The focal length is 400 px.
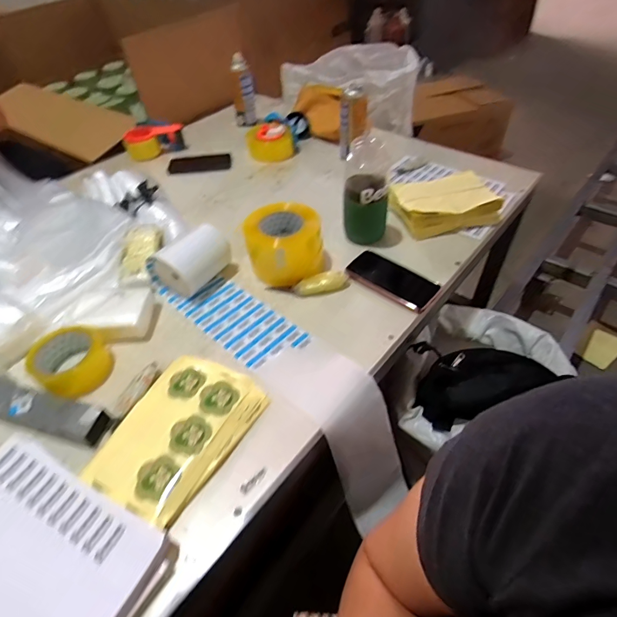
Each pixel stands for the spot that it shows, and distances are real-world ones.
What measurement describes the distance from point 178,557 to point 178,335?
326 mm

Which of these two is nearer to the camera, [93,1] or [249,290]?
[249,290]

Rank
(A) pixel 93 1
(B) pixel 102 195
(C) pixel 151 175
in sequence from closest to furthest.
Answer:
1. (B) pixel 102 195
2. (C) pixel 151 175
3. (A) pixel 93 1

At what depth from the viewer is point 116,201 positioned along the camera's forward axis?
85.5 centimetres

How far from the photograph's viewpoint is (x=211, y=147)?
111.0 cm

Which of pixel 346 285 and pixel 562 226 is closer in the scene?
pixel 346 285

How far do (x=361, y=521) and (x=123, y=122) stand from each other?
1181 millimetres

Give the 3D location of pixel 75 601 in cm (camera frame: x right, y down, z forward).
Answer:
(-22.7, 28.6, 38.7)

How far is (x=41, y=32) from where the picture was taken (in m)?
1.662

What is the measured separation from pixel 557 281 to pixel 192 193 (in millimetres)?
1163

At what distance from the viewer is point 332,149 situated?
105.8cm

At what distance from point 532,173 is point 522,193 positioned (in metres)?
0.104

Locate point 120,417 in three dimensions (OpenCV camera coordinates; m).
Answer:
(-0.257, 0.149, 0.542)

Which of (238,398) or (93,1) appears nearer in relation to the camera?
(238,398)

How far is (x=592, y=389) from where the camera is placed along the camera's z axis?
0.210 metres

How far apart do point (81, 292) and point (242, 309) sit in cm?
27.9

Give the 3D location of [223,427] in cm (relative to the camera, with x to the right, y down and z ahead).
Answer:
(-11.0, 15.4, 51.6)

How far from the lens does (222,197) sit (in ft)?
3.000

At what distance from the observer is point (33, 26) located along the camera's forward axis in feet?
5.385

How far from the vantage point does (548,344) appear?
0.765 m

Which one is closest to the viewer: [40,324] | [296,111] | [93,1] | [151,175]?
[40,324]

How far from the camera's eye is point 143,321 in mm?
646

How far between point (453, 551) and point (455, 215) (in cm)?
65.0
